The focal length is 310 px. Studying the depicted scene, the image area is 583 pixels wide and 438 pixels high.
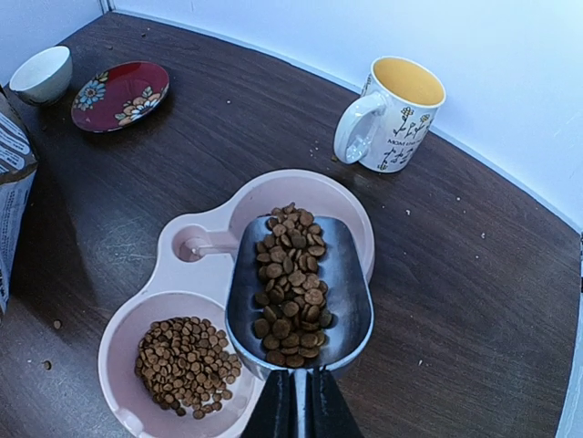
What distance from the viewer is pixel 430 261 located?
12.86 inches

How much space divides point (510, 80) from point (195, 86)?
45.5cm

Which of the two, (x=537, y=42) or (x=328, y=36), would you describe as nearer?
(x=537, y=42)

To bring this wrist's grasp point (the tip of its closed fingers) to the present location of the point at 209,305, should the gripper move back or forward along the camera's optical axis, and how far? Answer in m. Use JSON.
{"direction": "forward", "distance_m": 0.147}

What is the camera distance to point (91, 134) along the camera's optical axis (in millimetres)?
358

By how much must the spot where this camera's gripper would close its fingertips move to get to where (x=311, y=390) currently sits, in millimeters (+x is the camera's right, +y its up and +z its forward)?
(3, 5, -14)

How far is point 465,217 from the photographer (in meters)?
0.362

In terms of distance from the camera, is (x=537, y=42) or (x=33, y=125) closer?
(x=537, y=42)

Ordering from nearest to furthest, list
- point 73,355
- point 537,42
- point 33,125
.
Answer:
point 73,355 < point 537,42 < point 33,125

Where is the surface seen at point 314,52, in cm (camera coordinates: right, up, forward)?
(3.1, 27.2, 46.3)

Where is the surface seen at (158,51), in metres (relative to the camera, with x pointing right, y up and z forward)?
(-0.246, 0.294, 0.460)

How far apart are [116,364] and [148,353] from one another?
0.105ft

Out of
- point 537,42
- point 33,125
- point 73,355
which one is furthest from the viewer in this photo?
point 33,125

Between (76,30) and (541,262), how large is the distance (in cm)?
104.6

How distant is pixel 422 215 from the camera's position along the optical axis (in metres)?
0.354

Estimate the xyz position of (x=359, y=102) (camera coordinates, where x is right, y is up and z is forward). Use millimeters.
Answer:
(61, 110, 280)

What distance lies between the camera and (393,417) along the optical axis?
24.3cm

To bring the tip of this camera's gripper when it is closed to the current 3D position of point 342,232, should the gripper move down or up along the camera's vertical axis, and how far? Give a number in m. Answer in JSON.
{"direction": "up", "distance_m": 0.046}

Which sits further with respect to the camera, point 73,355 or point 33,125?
point 33,125

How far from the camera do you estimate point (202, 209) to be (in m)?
0.325

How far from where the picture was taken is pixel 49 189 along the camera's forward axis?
31.1cm

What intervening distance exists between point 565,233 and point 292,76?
0.521 m

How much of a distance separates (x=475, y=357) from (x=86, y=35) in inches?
34.82

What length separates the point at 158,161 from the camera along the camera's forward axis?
34.8cm

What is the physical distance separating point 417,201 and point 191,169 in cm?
27.7

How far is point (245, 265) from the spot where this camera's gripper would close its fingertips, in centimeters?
6.8

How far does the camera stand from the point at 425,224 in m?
0.350
